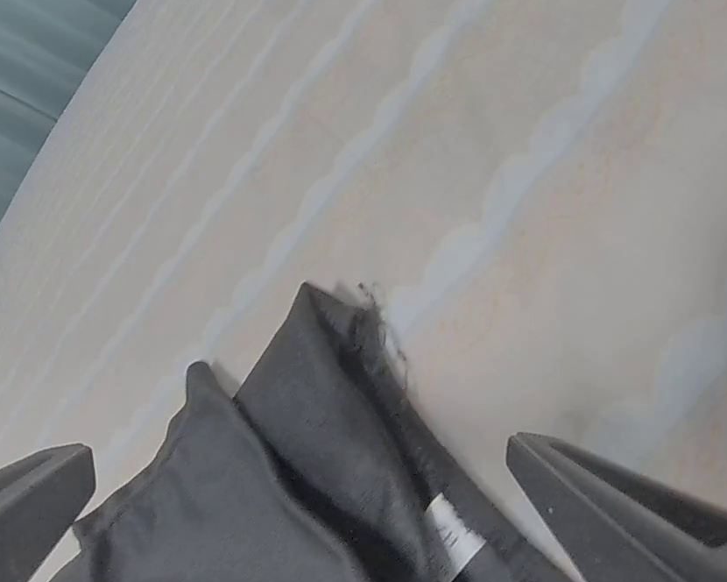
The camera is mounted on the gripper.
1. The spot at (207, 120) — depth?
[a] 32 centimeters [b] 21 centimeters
a
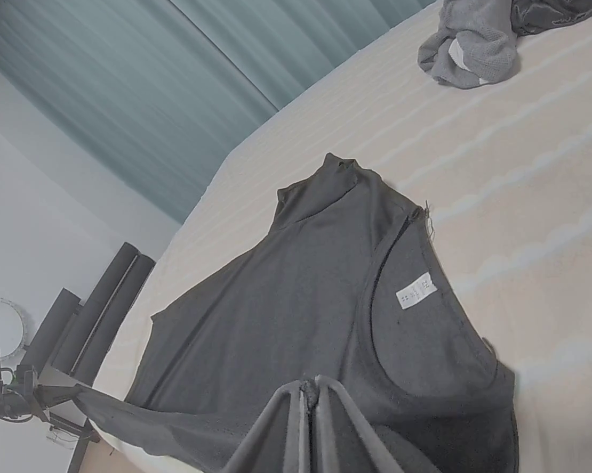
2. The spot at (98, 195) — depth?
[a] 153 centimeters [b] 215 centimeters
b
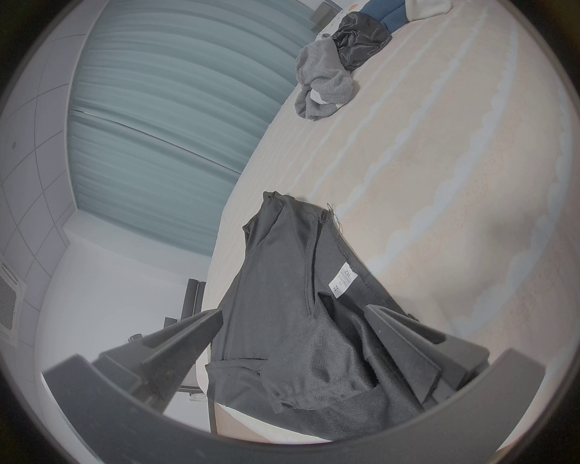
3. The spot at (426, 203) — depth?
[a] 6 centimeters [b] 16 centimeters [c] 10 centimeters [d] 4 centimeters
c
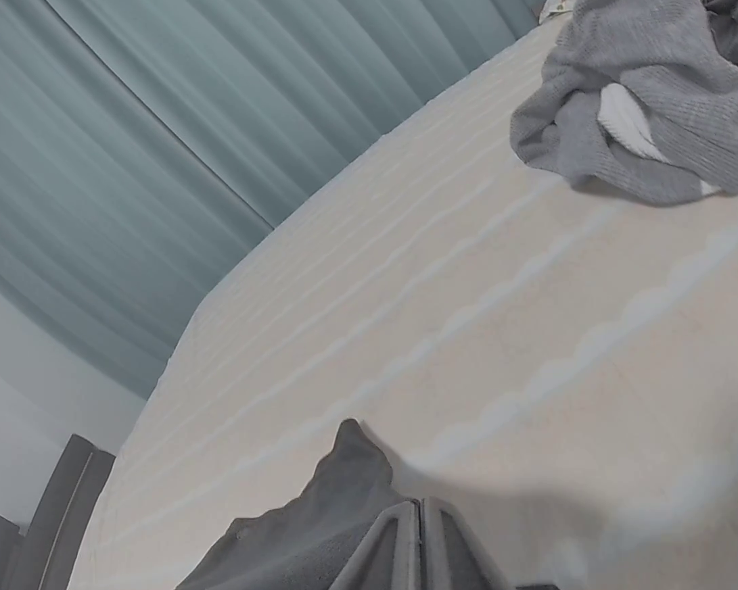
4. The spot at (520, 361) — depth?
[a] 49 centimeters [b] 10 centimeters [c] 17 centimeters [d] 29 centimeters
c
